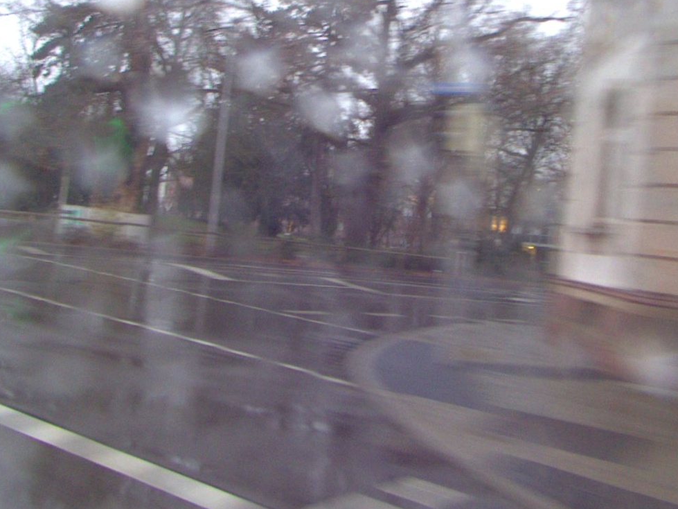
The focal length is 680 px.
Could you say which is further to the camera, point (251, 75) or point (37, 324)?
point (251, 75)

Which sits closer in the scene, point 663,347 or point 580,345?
point 663,347

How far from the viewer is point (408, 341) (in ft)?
35.2

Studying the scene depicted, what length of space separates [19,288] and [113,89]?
78.3ft

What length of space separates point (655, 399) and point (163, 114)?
33.9 m

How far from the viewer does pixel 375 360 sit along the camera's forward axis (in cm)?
877

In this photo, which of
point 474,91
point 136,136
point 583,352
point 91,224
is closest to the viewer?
point 474,91

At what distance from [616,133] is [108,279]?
17.6m

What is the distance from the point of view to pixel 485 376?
319 inches

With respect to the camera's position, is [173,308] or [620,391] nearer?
[620,391]

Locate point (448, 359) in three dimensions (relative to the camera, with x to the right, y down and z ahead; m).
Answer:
(1.38, 1.27, 8.63)

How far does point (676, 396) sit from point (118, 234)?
69.6 ft

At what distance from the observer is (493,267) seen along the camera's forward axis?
32973 millimetres

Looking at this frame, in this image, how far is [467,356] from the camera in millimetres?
9673

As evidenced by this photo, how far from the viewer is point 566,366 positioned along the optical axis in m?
9.17

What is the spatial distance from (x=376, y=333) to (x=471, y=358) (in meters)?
2.37

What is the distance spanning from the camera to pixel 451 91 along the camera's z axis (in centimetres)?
874

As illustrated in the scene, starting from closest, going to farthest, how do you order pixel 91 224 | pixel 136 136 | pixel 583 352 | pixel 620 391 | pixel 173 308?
pixel 620 391, pixel 583 352, pixel 173 308, pixel 91 224, pixel 136 136

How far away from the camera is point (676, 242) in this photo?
26.7 feet

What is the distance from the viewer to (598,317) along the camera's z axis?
1019 cm

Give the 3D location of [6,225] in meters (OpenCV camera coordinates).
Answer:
(-11.73, -0.99, 24.15)

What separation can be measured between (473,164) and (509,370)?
252 centimetres

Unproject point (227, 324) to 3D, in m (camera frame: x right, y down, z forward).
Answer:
(-1.65, 1.00, 10.17)
